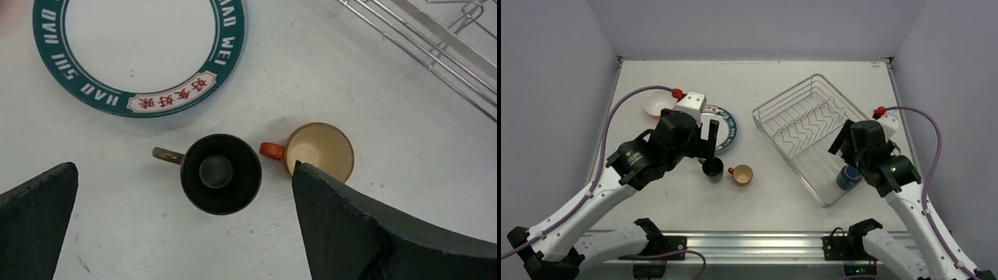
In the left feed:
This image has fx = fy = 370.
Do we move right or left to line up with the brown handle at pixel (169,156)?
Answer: left
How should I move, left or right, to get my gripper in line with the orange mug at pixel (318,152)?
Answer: right
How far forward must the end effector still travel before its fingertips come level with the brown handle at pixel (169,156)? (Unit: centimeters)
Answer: 11
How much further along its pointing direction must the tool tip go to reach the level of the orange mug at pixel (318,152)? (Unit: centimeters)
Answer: 14
